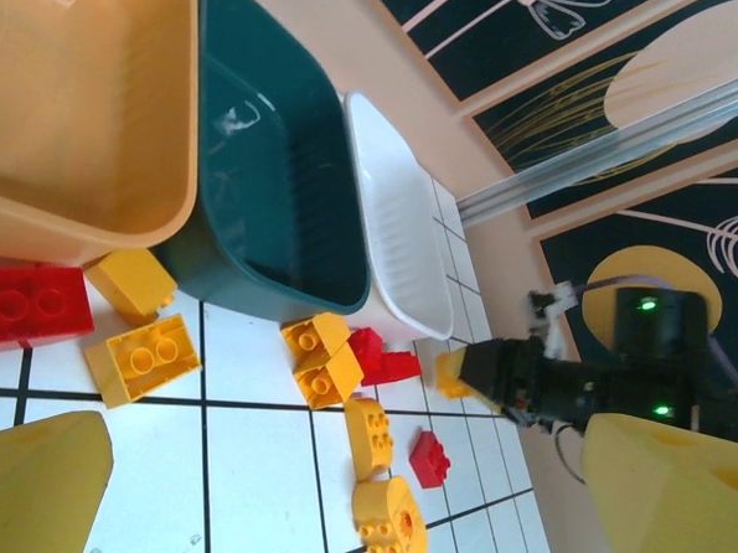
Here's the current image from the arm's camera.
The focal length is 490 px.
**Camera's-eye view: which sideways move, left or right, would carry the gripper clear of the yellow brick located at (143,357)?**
right

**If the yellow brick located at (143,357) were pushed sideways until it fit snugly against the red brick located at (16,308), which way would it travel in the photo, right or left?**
left

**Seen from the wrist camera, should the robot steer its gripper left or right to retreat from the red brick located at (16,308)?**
right

